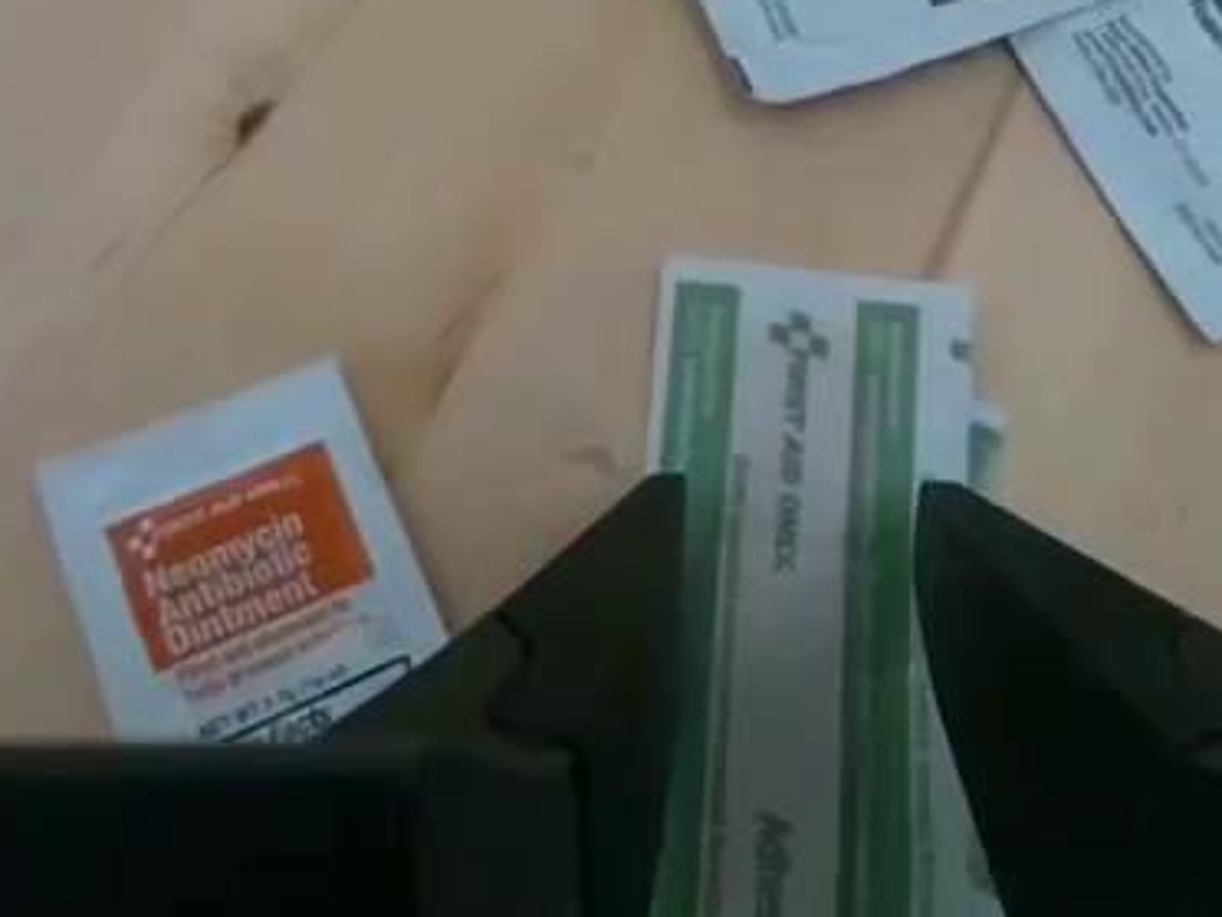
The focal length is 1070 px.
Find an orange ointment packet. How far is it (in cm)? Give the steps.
Position in the image: (238, 563)
Opposite edges: (84, 634), (398, 516)
Size in pixels = √((398 - 84)² + (634 - 516)²) = 335 px
Physical size ≈ 3.2 cm
Depth = focal length · physical size / size in pixels = 1070 · 3.2 / 335 = 10.2 cm
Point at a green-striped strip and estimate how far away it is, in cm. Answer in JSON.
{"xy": [793, 534], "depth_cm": 11.4}
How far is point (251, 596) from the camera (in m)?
0.106
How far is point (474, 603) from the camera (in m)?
0.109
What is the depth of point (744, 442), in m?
0.116
